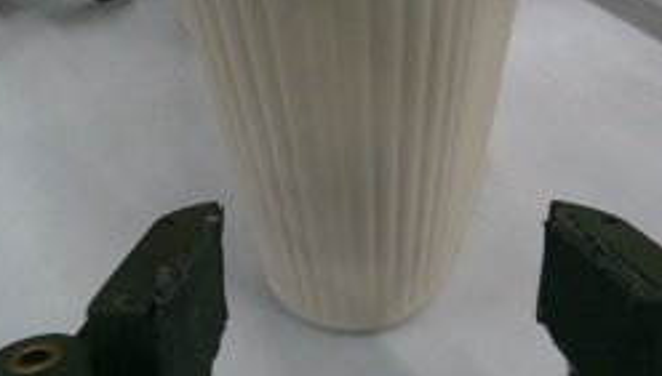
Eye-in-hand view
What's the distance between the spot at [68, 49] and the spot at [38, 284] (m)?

0.121 meters or so.

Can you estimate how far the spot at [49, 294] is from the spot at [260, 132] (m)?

It comes to 0.110 meters.

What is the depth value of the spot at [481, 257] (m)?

The camera is 0.175 meters from the spot at [481, 257].

